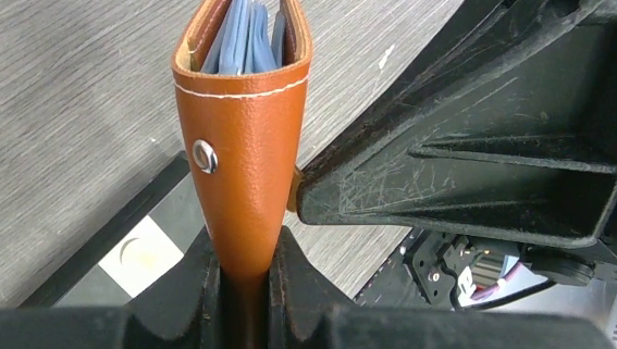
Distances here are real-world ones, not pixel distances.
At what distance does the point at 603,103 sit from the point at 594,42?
0.62 inches

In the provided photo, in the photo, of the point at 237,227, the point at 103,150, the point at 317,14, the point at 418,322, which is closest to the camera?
the point at 418,322

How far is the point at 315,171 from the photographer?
0.131 metres

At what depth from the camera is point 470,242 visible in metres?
0.498

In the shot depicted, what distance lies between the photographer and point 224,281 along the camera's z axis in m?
0.102

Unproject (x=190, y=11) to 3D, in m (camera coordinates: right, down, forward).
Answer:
(-0.076, -0.105, 0.294)

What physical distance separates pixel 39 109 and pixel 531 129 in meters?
0.233

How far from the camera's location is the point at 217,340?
8.6 cm

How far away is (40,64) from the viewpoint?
23.9cm

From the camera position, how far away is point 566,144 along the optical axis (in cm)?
13.1

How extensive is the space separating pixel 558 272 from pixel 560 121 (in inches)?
12.28

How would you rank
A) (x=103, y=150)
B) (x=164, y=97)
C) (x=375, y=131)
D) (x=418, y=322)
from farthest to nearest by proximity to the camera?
(x=164, y=97)
(x=103, y=150)
(x=375, y=131)
(x=418, y=322)

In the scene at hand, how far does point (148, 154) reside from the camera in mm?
283

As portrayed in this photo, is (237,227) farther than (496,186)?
No

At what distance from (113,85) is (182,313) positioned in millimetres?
225

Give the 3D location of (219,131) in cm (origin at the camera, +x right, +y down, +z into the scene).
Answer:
(-1.6, -0.8, 8.2)

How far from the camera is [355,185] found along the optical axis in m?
0.131

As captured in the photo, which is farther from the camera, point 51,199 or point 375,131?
point 51,199

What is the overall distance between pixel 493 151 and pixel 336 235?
0.273 meters

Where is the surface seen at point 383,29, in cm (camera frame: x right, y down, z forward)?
(6.3, -12.4, 41.3)

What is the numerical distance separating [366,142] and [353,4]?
0.293 meters

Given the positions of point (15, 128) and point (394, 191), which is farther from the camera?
point (15, 128)

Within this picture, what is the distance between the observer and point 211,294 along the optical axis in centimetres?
8.8
